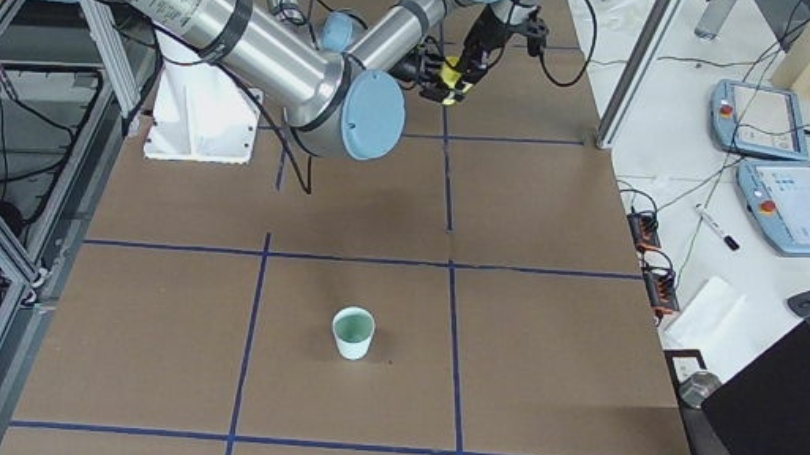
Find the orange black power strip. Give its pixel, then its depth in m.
(656, 270), 1.298 m
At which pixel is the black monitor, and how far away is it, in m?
(782, 414), 0.827 m
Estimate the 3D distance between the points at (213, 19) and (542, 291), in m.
0.845
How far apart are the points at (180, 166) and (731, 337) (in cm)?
129.7
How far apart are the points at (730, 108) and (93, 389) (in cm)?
178.3
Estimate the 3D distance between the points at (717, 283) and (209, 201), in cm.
117.0
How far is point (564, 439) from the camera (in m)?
1.024
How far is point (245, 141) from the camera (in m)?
1.433
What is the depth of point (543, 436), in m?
1.027
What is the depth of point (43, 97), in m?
2.676
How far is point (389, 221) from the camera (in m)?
1.309
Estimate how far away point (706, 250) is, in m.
1.397
